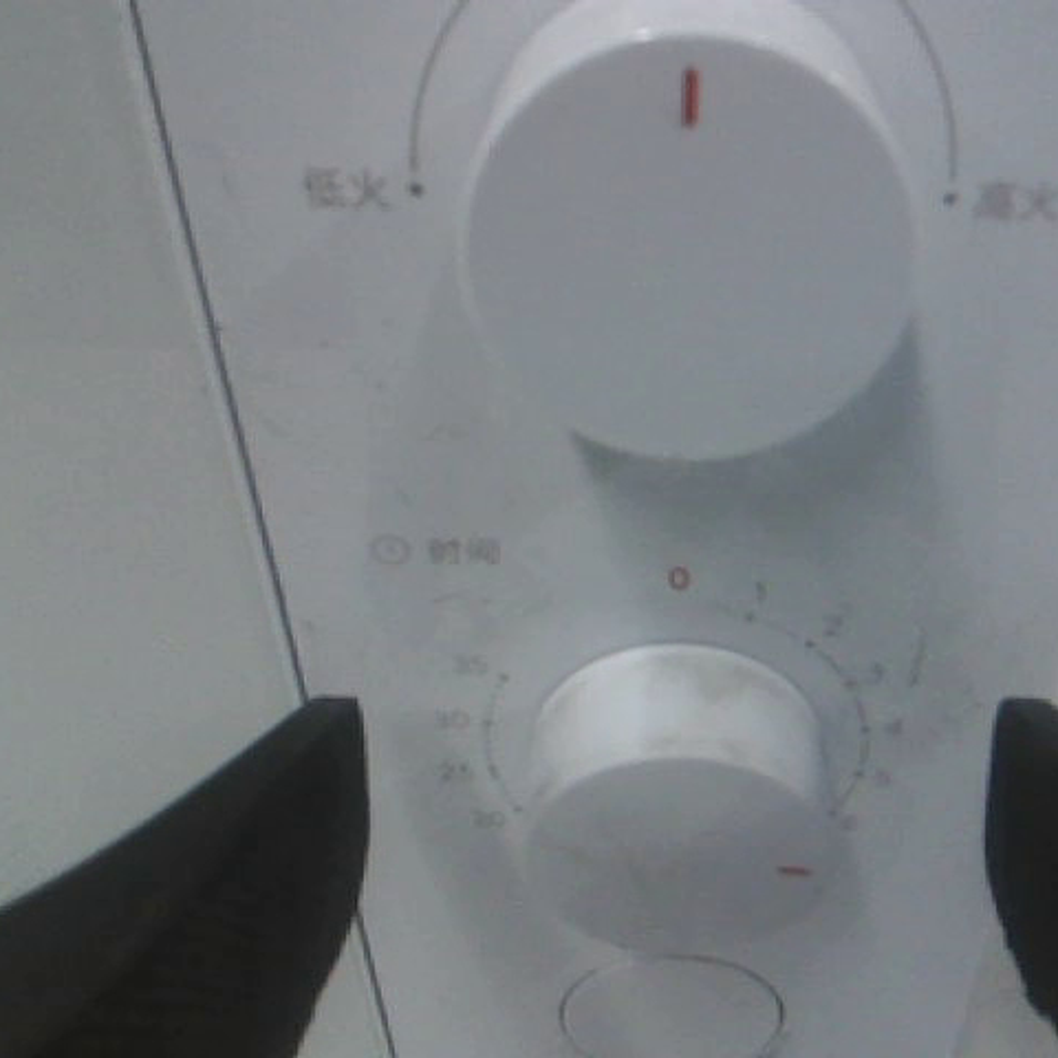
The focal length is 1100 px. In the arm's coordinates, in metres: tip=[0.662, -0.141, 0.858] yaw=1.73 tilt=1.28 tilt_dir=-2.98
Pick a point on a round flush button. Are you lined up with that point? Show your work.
Round flush button: pixel (673, 1003)
Where the gripper would land, going straight down: (684, 792)
Error right in the picture ≈ -0.002 m
Error up in the picture ≈ 0.014 m, after correcting for the viewing angle (in raw pixels, the point is below the landing spot)
Picture right, in the arm's axes = (cos(yaw), sin(yaw)) = (cos(1.73), sin(1.73)) = (-0.159, 0.987)
Picture up, in the arm's axes = (-sin(yaw), cos(yaw)) = (-0.987, -0.159)
Move = error right · picture right + error up · picture up = -0.002 · (-0.159, 0.987) + 0.014 · (-0.987, -0.159) = (-0.013, -0.004) m
Target = tip + move = (0.662, -0.141) + (-0.013, -0.004) = (0.649, -0.145) m
Length of the move = √((-0.013)² + (-0.004)²) = 0.014 m
Lined up (within 0.02 m)? 0.014 < 0.02, so yes
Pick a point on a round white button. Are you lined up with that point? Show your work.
Round white button: pixel (688, 219)
Where the gripper would land, going straight down: (684, 792)
Error right in the picture ≈ 0.001 m
Error up in the picture ≈ 0.009 m
Picture right, in the arm's axes = (cos(yaw), sin(yaw)) = (cos(1.73), sin(1.73)) = (-0.159, 0.987)
Picture up, in the arm's axes = (-sin(yaw), cos(yaw)) = (-0.987, -0.159)
Move = error right · picture right + error up · picture up = 0.001 · (-0.159, 0.987) + 0.009 · (-0.987, -0.159) = (-0.009, 0.000) m
Target = tip + move = (0.662, -0.141) + (-0.009, 0.000) = (0.653, -0.141) m
Length of the move = √((-0.009)² + 0.000²) = 0.009 m
Lined up (within 0.02 m)? 0.009 < 0.02, so yes
